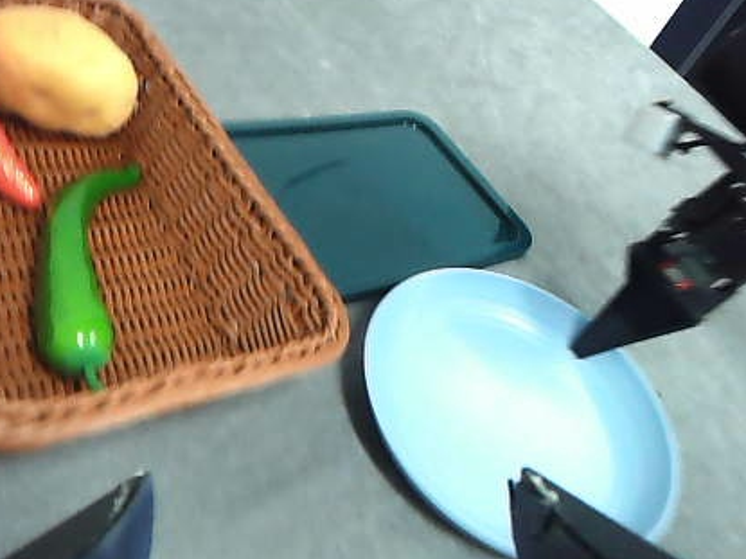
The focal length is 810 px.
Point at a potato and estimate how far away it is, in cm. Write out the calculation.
Pixel: (54, 67)
Endpoints: (29, 123), (78, 13)
Span in the image = sqrt((78 - 29)^2 + (123 - 13)^2) = 120 px
True span ≈ 6.7 cm
Depth = focal length * true span / span in the image = 810 * 6.7 / 120 = 45.2 cm
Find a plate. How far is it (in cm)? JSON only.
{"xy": [502, 396], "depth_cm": 50.9}
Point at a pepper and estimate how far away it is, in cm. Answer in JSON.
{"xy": [72, 279], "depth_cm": 37.7}
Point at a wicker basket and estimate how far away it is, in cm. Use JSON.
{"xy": [288, 286], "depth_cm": 41.6}
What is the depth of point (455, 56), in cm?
80.4
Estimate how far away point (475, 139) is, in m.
0.71
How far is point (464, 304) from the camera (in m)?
0.54
